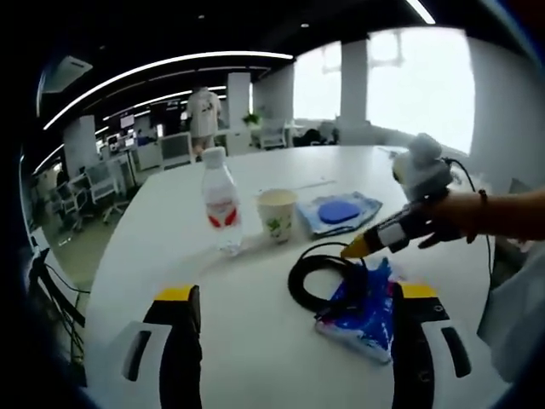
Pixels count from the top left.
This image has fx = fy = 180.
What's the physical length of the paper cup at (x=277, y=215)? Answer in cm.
9.9cm.

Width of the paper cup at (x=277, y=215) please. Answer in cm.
6.0cm.

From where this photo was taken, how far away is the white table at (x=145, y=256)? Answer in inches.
10.6in.

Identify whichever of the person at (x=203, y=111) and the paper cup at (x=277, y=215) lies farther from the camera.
The person.

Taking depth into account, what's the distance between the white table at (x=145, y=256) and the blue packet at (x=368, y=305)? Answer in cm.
40.4cm.

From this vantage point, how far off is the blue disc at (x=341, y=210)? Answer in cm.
40.8cm.

